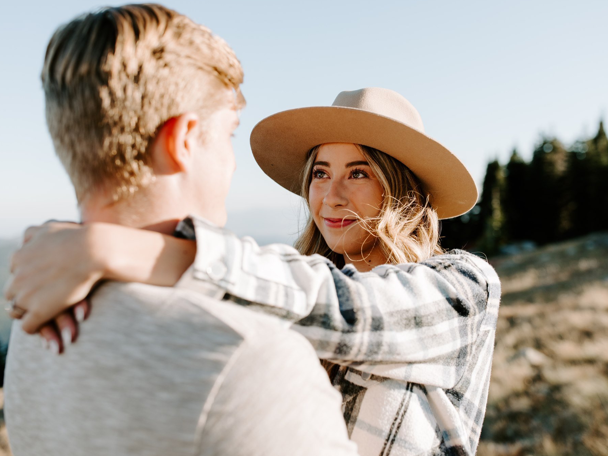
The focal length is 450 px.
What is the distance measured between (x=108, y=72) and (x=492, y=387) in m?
10.8

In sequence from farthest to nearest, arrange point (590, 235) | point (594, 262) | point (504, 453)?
point (590, 235), point (594, 262), point (504, 453)

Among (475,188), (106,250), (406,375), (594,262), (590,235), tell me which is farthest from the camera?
(590,235)

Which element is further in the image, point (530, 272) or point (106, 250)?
point (530, 272)

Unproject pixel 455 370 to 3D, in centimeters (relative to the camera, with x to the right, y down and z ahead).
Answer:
(60, 56, 177)

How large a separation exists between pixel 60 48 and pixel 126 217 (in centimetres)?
49

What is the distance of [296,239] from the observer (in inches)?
143

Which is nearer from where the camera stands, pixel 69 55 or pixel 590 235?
pixel 69 55

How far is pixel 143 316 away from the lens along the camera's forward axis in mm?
1031

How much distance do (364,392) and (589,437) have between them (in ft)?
23.8

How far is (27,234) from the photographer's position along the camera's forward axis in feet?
4.18

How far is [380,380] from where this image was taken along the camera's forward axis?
1676 mm

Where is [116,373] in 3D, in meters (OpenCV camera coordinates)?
(-0.42, 0.32, 1.02)

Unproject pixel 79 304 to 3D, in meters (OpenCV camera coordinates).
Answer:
(-0.54, 0.18, 1.11)

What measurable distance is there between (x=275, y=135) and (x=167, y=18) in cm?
185

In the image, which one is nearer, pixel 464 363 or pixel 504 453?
pixel 464 363

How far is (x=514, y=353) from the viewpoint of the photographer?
12072 mm

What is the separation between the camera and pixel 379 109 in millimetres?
2594

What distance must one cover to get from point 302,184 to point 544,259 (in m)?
30.5

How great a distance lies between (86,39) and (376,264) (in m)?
2.01

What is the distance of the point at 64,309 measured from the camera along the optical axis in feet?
3.60

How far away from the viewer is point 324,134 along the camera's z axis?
287cm

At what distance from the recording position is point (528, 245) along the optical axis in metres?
39.5
